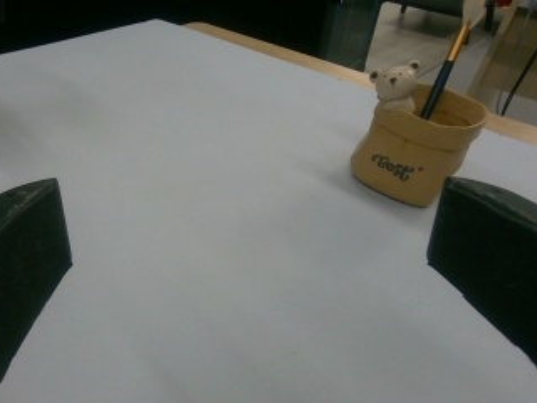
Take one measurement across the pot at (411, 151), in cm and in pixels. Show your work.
Actual span ≈ 7.1 cm
Edge pixels: (374, 119), (461, 163)
Span in pixels = √((461 − 374)² + (163 − 119)²) = 97 px
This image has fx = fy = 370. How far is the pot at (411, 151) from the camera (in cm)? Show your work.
Depth = focal length × actual span ÷ span in pixels = 370 × 7.1 ÷ 97 = 27.1 cm
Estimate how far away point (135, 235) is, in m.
0.275
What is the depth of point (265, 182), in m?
0.326
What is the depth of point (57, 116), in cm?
41.3
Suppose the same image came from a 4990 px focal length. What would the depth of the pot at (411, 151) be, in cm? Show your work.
Depth = focal length × actual span ÷ span in pixels = 4990 × 7.1 ÷ 97 = 365.2 cm
